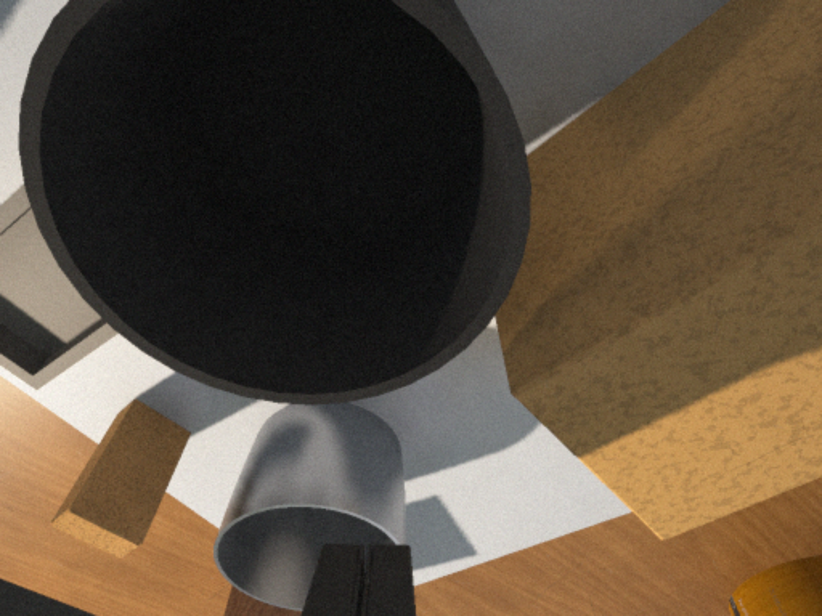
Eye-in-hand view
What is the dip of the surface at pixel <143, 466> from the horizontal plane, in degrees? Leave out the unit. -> 90
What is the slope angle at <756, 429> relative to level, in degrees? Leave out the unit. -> 0
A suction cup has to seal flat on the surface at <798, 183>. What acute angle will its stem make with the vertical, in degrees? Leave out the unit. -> 90
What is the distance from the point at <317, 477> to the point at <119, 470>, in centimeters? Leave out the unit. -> 7
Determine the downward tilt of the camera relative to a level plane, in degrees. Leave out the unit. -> 55
